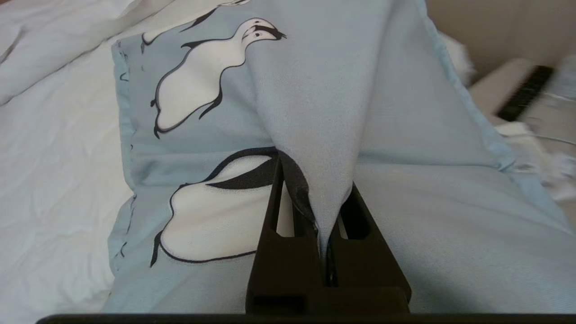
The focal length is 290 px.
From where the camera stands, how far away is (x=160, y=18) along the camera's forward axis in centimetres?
115.9

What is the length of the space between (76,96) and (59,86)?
161 mm

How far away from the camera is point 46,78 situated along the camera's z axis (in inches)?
45.02

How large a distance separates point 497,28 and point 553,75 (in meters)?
0.170

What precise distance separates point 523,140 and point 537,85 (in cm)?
15.8

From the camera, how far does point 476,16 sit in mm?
730

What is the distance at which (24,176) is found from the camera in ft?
2.880

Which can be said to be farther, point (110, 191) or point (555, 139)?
point (110, 191)

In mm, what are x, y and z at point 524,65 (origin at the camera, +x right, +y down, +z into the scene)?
(563, -230, 685)

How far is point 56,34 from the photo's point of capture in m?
1.145

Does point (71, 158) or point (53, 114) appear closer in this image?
point (71, 158)

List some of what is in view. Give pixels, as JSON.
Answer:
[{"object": "penguin pillow", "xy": [202, 113]}]

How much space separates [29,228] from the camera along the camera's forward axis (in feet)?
2.452

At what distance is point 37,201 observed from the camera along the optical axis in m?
0.799

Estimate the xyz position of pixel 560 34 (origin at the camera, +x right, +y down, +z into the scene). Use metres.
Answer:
(0.582, -0.270, 0.615)

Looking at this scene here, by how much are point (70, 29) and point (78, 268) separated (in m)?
0.991

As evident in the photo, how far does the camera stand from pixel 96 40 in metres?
1.147

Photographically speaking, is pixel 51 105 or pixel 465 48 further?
pixel 51 105
